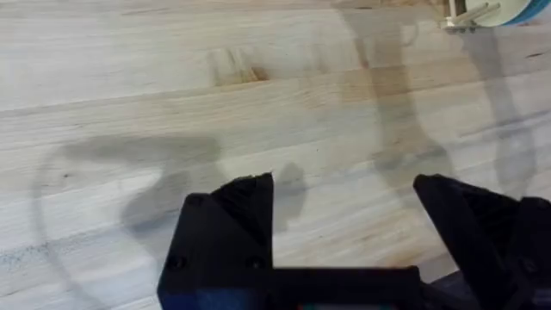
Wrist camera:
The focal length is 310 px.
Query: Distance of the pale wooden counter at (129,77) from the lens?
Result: About 357 mm.
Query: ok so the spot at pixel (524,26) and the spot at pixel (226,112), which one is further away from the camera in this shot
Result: The spot at pixel (524,26).
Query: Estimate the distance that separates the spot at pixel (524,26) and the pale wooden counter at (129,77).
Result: About 720 mm.
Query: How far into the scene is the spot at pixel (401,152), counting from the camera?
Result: About 498 mm.
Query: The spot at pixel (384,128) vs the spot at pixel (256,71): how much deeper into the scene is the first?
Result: About 75 mm.
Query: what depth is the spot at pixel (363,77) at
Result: About 473 mm.
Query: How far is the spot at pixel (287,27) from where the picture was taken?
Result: About 429 mm.
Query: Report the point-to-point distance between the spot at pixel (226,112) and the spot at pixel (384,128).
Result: About 248 mm.
